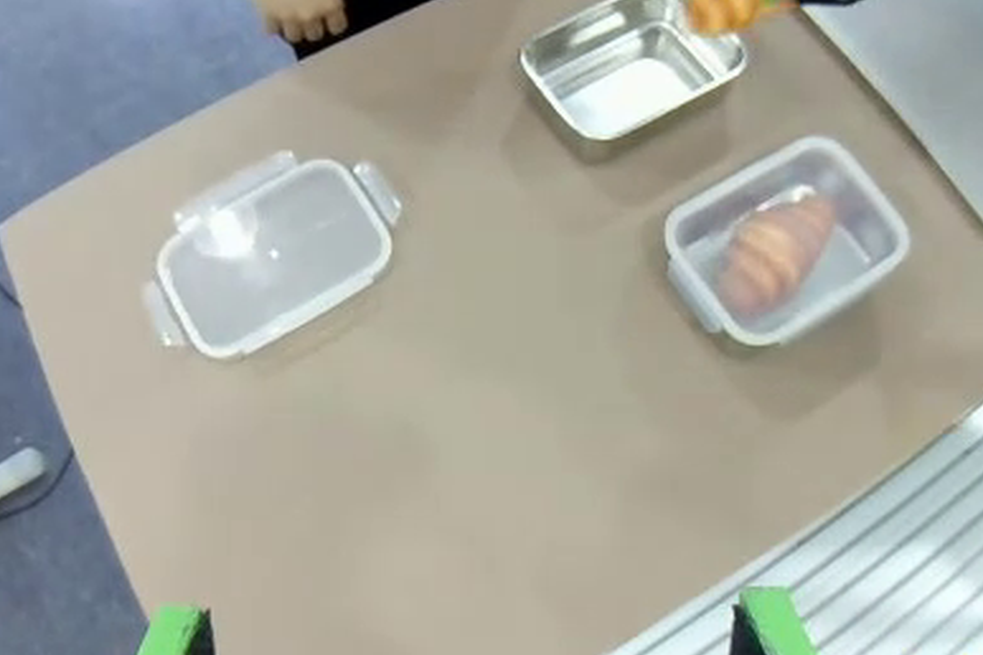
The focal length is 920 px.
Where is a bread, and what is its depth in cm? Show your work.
Position in the image: (775, 244)
Endpoints: (744, 220), (803, 280)
Apparent span = √((803 − 744)² + (280 − 220)²) = 84 px
True span ≈ 6.9 cm
Depth = focal length × true span ÷ apparent span = 920 × 6.9 ÷ 84 = 75.6 cm
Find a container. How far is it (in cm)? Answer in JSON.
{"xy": [867, 244], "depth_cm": 74.0}
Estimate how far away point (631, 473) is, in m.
0.703
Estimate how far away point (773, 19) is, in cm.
85.0
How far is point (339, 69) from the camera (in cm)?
83.4
